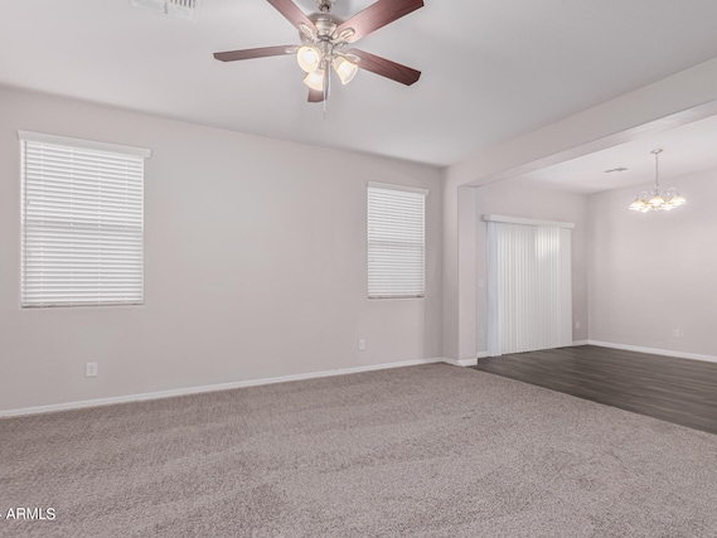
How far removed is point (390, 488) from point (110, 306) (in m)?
3.11

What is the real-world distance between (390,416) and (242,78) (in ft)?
10.1

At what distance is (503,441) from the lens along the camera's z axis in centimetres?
283

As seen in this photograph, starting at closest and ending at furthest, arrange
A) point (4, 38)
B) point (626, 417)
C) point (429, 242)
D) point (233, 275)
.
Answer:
1. point (4, 38)
2. point (626, 417)
3. point (233, 275)
4. point (429, 242)

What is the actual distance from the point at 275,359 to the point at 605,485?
3327 millimetres

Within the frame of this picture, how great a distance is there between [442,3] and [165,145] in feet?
9.96

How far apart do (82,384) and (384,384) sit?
2933 mm

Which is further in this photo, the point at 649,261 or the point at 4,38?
the point at 649,261

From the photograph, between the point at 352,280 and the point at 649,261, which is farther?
the point at 649,261

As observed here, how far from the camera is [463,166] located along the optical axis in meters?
5.32

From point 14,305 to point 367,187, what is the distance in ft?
12.4

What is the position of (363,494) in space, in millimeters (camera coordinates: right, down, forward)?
(31, 1241, 2164)

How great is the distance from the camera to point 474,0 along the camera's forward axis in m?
2.28

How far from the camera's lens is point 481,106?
3637 mm

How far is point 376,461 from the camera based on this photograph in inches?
101

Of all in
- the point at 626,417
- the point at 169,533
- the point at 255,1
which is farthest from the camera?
the point at 626,417

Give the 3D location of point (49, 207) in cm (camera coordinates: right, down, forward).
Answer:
(-276, -55, 361)

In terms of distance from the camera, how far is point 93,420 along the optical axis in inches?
132

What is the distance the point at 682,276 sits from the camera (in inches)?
233

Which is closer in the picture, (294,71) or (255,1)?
(255,1)

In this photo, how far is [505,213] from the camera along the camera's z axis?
6360 mm

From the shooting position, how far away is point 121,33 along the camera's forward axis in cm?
266

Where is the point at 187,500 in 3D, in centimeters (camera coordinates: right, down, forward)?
(-91, 124, 214)
